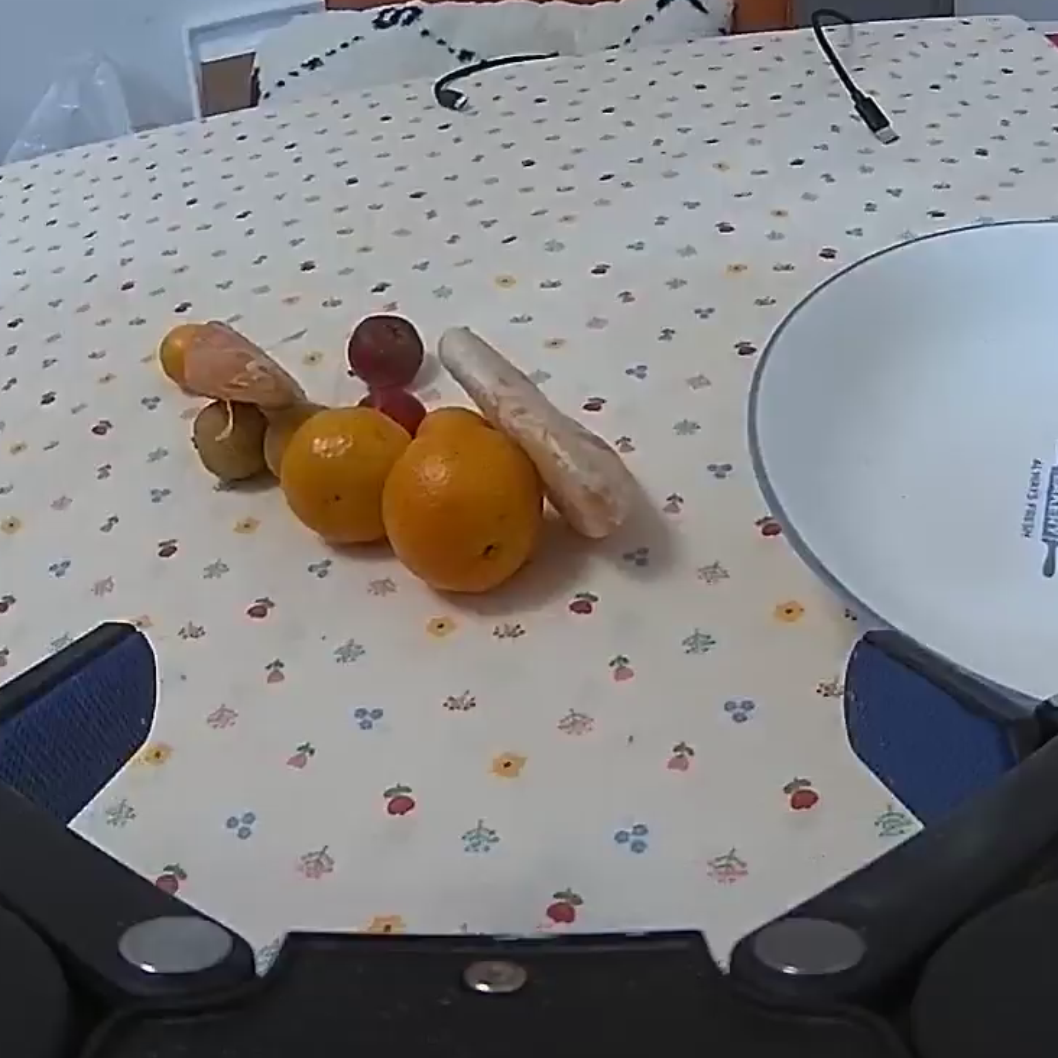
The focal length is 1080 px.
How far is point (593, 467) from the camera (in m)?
0.270
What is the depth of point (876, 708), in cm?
10.7
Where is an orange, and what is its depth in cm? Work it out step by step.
Location: (338, 463)
Edge pixels: (321, 536), (357, 408)
Size in pixels = sqrt((357 - 321)^2 + (536 - 408)^2) = 133 px
Physical size ≈ 3.7 cm
Distance = focal length * physical size / size in pixels = 1080 * 3.7 / 133 = 30.0 cm
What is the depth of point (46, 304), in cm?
47.0
